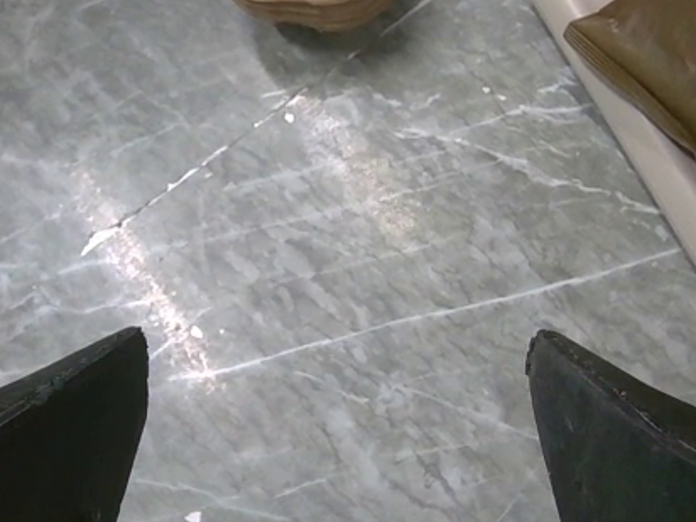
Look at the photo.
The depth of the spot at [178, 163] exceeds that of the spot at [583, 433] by 30.5 cm.
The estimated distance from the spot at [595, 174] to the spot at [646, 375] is 11.8 cm.
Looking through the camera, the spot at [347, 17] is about 36.4 cm away.
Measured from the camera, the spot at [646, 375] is 36.5 cm away.
